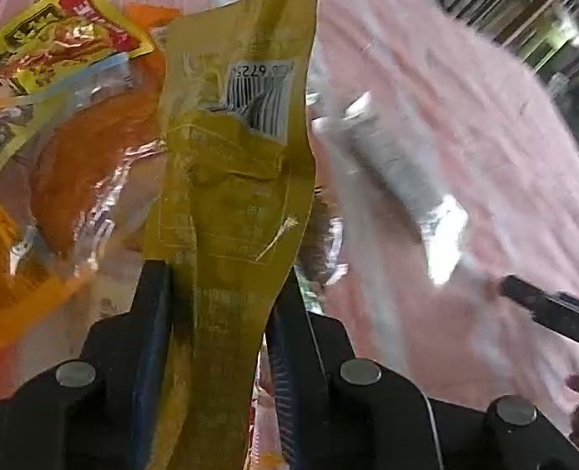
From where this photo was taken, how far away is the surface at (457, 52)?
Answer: Maybe 0.629 meters.
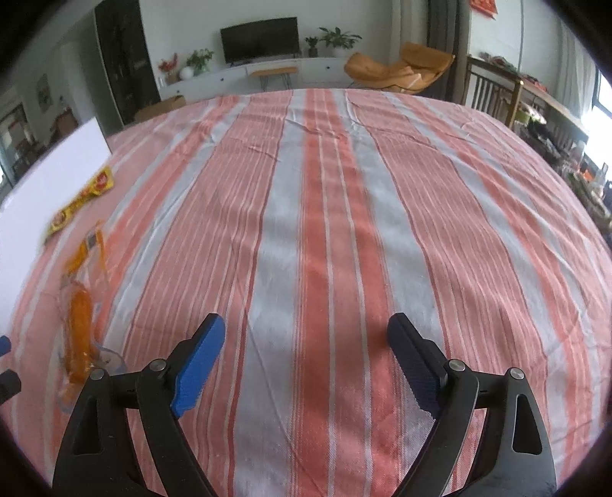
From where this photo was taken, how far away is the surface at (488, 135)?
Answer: Maybe 0.281 meters.
